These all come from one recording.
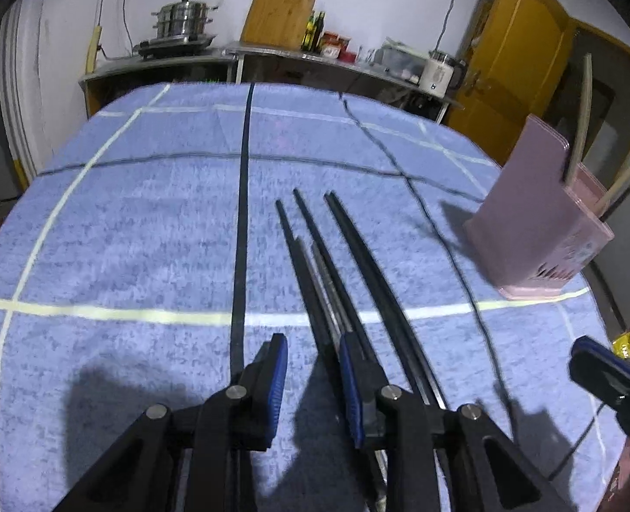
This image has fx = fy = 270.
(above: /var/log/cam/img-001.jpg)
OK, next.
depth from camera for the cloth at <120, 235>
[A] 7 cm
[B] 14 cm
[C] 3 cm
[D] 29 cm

B

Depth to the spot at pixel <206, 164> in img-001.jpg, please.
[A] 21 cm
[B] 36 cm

A

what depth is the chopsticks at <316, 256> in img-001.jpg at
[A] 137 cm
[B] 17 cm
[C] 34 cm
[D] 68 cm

B

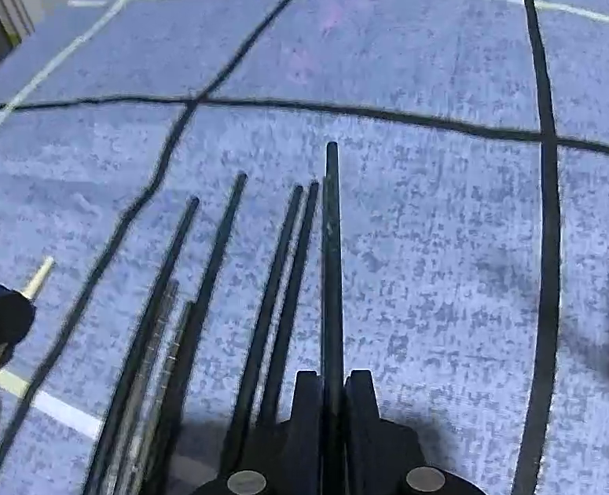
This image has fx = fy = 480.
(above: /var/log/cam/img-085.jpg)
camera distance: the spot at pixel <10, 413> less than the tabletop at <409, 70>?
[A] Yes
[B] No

A

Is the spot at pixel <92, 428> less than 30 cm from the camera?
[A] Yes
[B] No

A

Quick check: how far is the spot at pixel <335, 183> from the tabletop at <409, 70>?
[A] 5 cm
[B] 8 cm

B

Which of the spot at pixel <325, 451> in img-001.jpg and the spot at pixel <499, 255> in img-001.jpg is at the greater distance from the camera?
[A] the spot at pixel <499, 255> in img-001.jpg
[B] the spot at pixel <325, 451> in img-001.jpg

A

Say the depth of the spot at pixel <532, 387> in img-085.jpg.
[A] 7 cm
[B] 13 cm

B

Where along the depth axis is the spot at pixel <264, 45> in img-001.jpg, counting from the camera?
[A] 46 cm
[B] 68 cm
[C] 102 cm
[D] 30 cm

C

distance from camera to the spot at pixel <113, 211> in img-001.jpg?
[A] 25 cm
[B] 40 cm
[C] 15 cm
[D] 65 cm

C

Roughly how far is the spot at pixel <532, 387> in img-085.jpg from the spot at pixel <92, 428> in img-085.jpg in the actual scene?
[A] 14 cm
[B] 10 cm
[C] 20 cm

A

